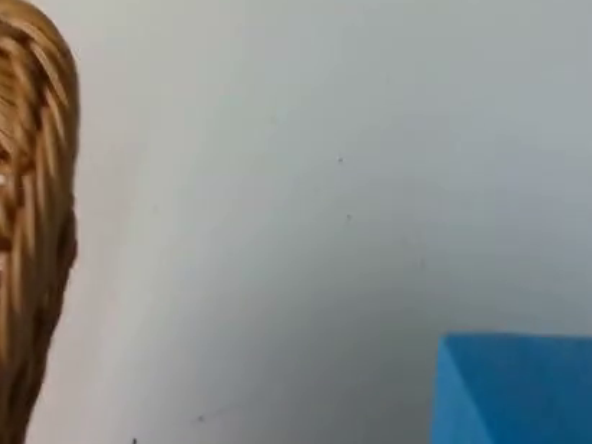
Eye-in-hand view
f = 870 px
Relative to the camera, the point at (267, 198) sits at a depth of 41.1 centimetres.
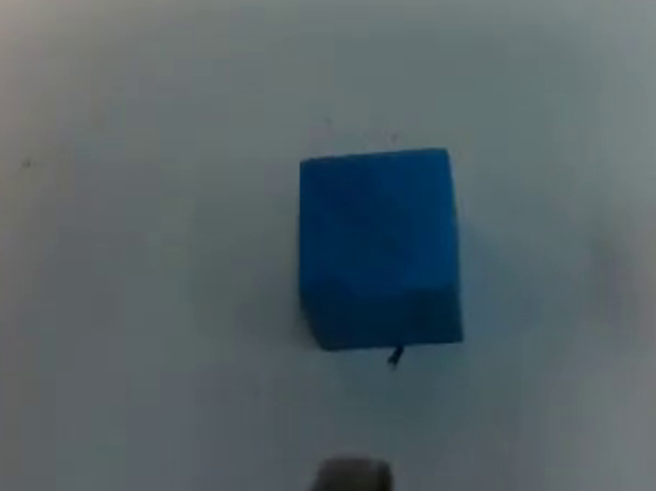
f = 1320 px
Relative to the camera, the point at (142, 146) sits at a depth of 49.0 centimetres.
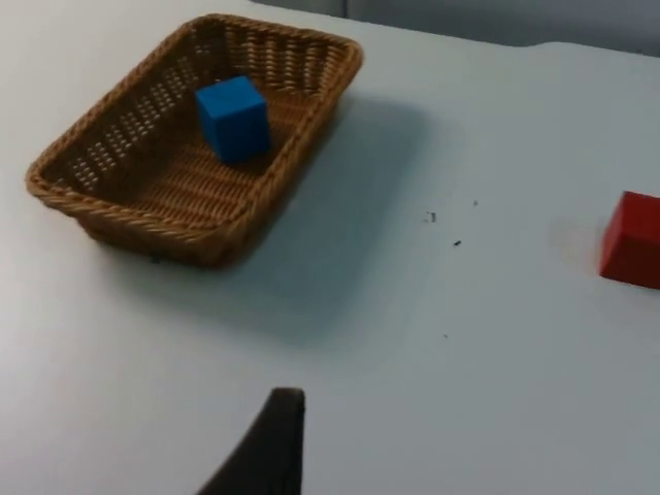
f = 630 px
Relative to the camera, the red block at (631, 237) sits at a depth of 45.5 centimetres.
